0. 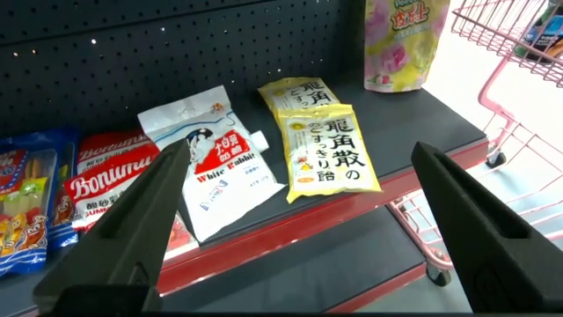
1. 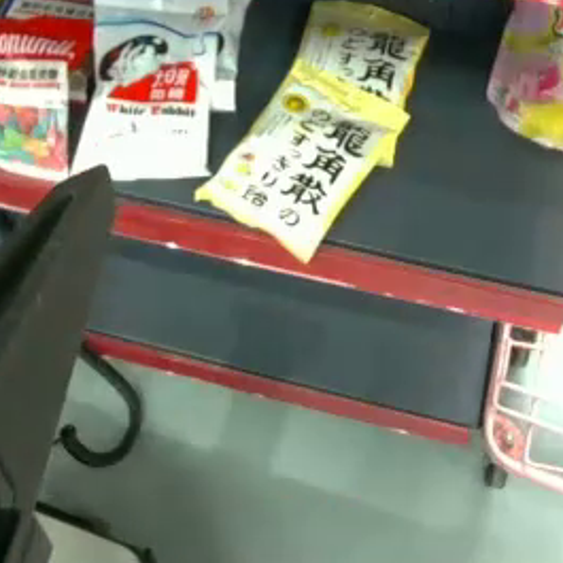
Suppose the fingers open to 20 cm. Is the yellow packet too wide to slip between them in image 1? No
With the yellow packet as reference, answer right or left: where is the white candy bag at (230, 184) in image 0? Left
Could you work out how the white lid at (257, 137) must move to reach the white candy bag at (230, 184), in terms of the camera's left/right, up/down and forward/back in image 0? 3.2 cm left; 7.1 cm down; 6.0 cm back
